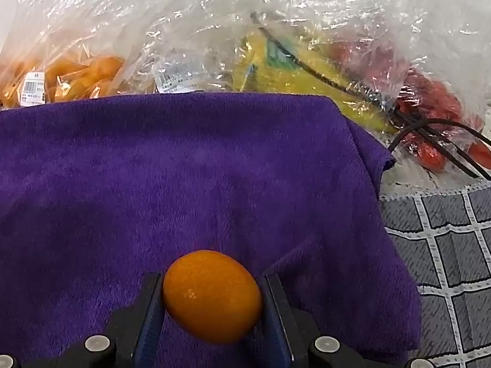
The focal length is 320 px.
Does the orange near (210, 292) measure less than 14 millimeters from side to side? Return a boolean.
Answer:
false
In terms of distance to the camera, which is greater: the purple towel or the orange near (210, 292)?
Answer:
purple towel
